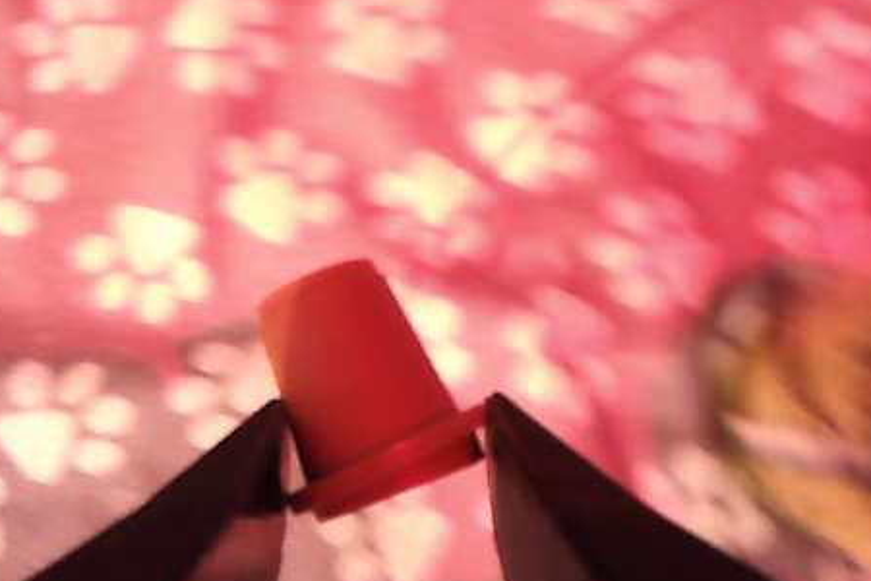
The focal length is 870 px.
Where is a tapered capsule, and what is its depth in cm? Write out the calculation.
Position in the image: (355, 380)
Opposite edges: (316, 271), (401, 492)
Size in pixels = √((401 - 316)² + (492 - 271)²) = 237 px
Real size ≈ 3.3 cm
Distance = focal length · real size / size in pixels = 870 · 3.3 / 237 = 12.1 cm
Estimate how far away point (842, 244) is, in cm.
23.7
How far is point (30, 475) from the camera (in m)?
0.219
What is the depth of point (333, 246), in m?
0.229
